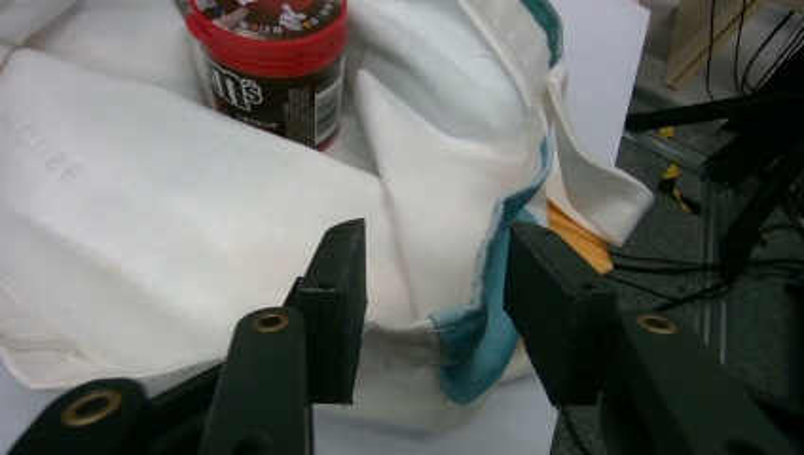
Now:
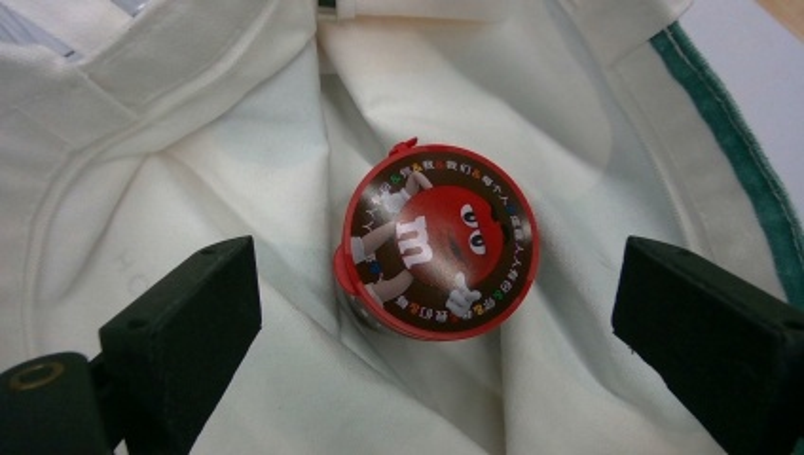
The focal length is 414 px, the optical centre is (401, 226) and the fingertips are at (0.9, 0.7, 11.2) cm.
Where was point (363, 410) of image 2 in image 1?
[244, 146]
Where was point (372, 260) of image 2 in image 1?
[214, 6]
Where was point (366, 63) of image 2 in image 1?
out of view
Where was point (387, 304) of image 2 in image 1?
[232, 28]
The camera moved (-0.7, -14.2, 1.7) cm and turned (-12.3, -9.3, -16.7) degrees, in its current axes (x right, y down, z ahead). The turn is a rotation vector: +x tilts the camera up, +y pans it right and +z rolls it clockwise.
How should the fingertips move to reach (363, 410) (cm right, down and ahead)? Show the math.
Same point in image 1: (244, 146)
Lens distortion: small
With the camera's turn undone = (244, 146) rotated by (12.3, 9.3, 16.7) degrees = (351, 20)
Shift in y = 20 - 410 = -390 px
Pixels from centre = 20 - 226 = -206 px
Depth = (focal length * move down - pixels from centre * move ahead) / shift = (414 * (-14.2) - (-206) * 1.7) / (-390) = (-5878.8 - (-350.2)) / (-390) = -5528.6 / (-390) = 14.2 cm
Right of the camera = (x - centre x) * depth / focal length = (363 - 401) * 14.2 / 414 = -1.3 cm
Down from the camera = (y - centre y) * depth / focal length = (410 - 226) * 14.2 / 414 = 6.3 cm
Offset = (right, down, depth) - fingertips = (-1.3, 6.3, 14.2) - (0.9, 0.7, 11.2) = (-2.2, 5.6, 3.0) cm
If I closed now, would that point be between the fingertips? no
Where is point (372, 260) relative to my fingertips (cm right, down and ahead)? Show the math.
Same point in image 1: (214, 6)
Lens distortion: small
With the camera's turn undone = (214, 6) rotated by (12.3, 9.3, 16.7) degrees = (357, -151)
Shift in y = -151 - 260 = -411 px
Pixels from centre = -151 - 226 = -377 px
Depth = (focal length * move down - pixels from centre * move ahead) / shift = (414 * (-14.2) - (-377) * 1.7) / (-411) = (-5878.8 - (-640.9)) / (-411) = -5237.9 / (-411) = 12.7 cm
Right of the camera = (x - centre x) * depth / focal length = (372 - 401) * 12.7 / 414 = -0.9 cm
Down from the camera = (y - centre y) * depth / focal length = (260 - 226) * 12.7 / 414 = 1.0 cm
Offset = (right, down, depth) - fingertips = (-0.9, 1.0, 12.7) - (0.9, 0.7, 11.2) = (-1.8, 0.3, 1.5) cm
If I closed now, would that point be between the fingertips? maybe
